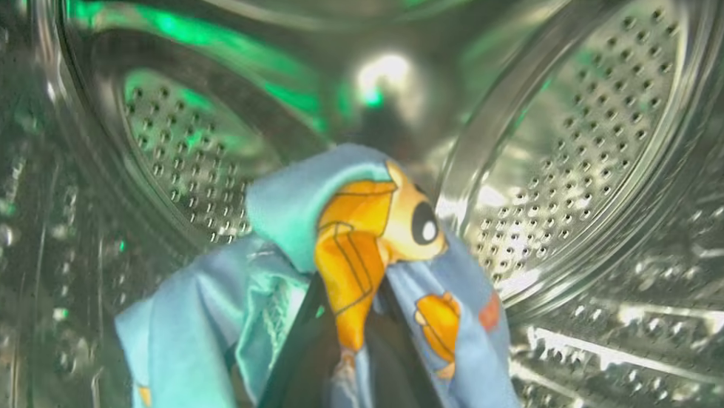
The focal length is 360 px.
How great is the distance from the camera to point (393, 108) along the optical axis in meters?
0.287

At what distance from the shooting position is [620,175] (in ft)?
0.999

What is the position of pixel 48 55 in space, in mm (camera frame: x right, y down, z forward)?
(-222, -105, 245)

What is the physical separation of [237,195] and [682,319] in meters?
0.379

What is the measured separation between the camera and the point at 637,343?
0.275m

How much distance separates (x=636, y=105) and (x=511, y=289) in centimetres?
19.5

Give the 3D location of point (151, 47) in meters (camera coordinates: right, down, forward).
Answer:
(-0.163, -0.122, 0.277)

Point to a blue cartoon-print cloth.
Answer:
(301,198)

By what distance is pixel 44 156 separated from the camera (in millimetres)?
247

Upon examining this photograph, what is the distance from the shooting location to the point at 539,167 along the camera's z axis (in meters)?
0.307

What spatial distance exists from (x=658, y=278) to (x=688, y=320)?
39 mm

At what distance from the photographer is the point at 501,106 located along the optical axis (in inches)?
11.13

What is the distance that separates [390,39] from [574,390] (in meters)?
0.315

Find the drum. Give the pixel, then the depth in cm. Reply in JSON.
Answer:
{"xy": [590, 132], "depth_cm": 29.3}

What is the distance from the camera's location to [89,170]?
0.944 ft

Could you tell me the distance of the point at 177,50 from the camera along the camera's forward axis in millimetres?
282
